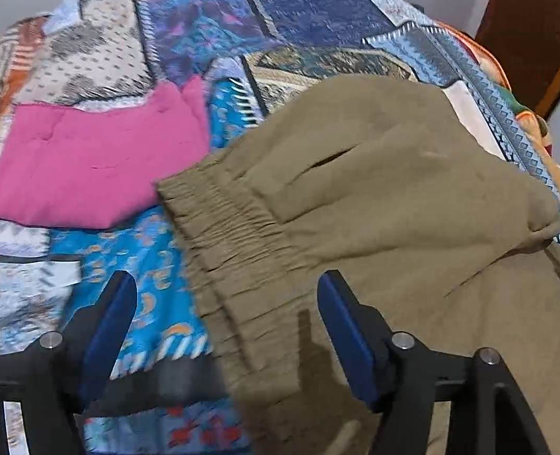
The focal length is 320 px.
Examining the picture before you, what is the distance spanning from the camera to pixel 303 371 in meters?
0.142

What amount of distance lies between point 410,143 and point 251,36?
336mm

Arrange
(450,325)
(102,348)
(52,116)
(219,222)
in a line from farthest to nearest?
1. (52,116)
2. (219,222)
3. (450,325)
4. (102,348)

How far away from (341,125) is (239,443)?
0.700ft

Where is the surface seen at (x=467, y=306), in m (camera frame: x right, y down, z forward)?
(0.114, 0.050, 0.167)

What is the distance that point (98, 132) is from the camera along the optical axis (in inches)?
12.16

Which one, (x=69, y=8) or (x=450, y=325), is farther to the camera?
(x=69, y=8)

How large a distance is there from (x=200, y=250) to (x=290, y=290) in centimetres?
5.9

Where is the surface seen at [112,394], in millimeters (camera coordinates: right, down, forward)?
(-105, 115, 173)

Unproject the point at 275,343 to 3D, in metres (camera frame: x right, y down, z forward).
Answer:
(-0.001, 0.056, 0.151)

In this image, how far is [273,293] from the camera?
165 mm

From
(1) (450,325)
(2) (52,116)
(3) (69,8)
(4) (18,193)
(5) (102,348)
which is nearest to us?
(5) (102,348)

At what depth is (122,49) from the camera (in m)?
0.380

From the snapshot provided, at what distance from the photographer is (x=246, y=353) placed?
5.86 inches

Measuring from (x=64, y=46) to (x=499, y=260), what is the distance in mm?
579

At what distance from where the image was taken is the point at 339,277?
110 millimetres

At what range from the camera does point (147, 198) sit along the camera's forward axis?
258 mm

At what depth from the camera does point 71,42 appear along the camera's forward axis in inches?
13.74

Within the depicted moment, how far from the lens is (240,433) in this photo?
5.26 inches

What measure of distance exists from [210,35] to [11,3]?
3.924ft

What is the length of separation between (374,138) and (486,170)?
11.2 centimetres

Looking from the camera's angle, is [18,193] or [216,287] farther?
[18,193]

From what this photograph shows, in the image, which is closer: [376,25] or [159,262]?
[159,262]
